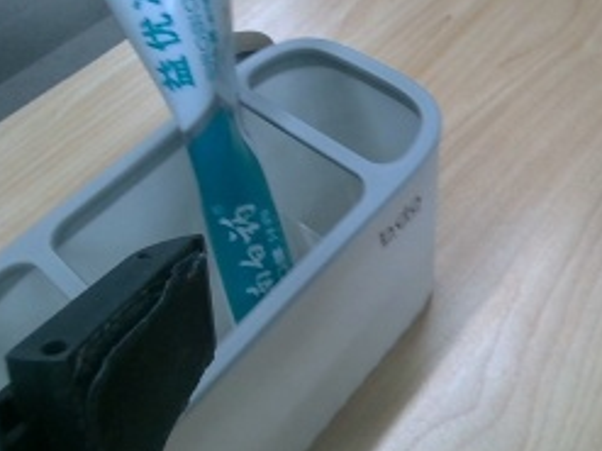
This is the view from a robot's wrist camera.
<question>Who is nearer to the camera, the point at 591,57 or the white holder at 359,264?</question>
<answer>white holder at 359,264</answer>
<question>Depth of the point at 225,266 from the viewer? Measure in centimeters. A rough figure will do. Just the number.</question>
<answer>17</answer>
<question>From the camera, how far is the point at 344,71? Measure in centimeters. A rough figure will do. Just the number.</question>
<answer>19</answer>
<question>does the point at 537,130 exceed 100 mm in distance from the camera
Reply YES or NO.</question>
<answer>YES</answer>
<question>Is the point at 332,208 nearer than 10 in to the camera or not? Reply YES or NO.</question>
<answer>YES</answer>
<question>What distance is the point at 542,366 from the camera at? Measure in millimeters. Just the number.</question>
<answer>217</answer>
